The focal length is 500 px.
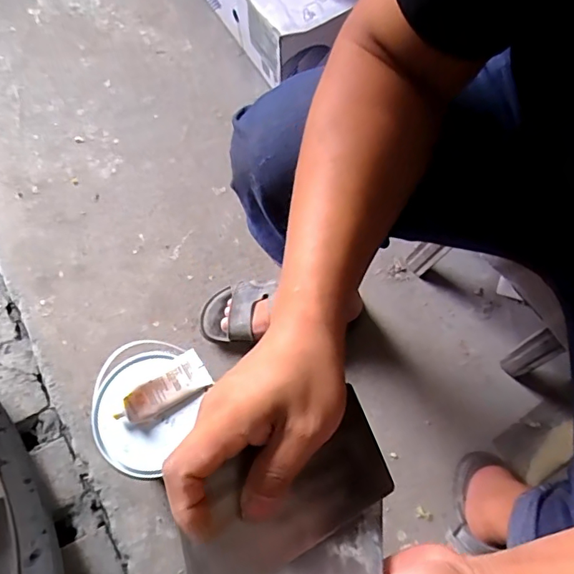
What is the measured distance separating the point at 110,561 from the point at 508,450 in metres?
0.64

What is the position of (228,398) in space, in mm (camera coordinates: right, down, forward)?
(-30, 58, 260)

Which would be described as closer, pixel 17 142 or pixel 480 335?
pixel 480 335

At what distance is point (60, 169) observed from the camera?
947mm

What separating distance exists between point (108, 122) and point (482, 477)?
2.992 ft

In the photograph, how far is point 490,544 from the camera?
25.32 inches

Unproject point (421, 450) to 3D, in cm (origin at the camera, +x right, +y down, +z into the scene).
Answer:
(20.8, 25.2, 77.0)

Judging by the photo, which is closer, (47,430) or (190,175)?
(47,430)

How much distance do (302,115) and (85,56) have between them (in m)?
0.86

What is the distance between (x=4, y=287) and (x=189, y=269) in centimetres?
33.5

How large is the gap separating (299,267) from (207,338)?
0.53 meters

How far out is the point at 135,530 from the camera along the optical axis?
0.74 m

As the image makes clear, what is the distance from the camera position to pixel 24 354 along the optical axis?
2.794ft

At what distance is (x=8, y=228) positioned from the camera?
0.91 m

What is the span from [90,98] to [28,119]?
0.13 metres

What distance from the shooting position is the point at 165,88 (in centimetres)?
100.9

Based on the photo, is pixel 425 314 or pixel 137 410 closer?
pixel 137 410

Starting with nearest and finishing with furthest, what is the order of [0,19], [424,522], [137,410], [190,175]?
[137,410] → [424,522] → [190,175] → [0,19]

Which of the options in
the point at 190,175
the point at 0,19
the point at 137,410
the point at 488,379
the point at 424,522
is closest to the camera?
the point at 137,410

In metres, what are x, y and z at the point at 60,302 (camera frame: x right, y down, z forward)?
(-0.389, 0.026, 0.854)

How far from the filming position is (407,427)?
0.78 meters

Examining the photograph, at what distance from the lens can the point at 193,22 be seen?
42.06 inches

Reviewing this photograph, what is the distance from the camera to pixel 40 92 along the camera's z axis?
1009 mm
